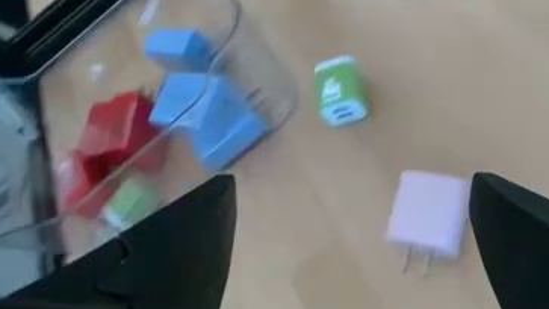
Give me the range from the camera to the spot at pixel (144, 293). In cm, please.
Roughly 6.5 cm from the viewpoint.
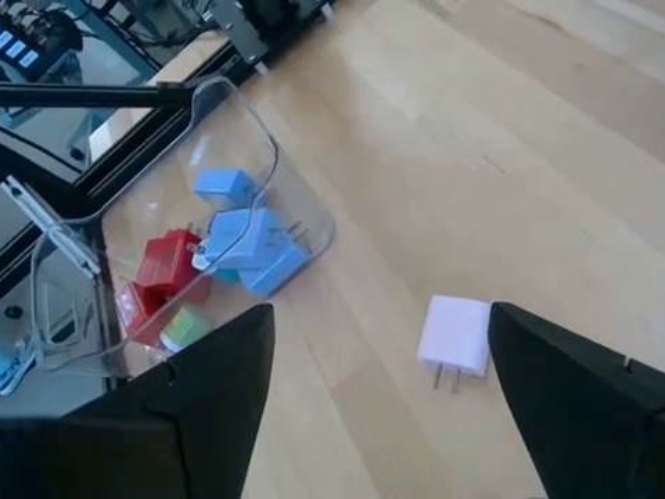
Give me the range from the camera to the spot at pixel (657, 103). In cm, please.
Roughly 31.0 cm from the viewpoint.
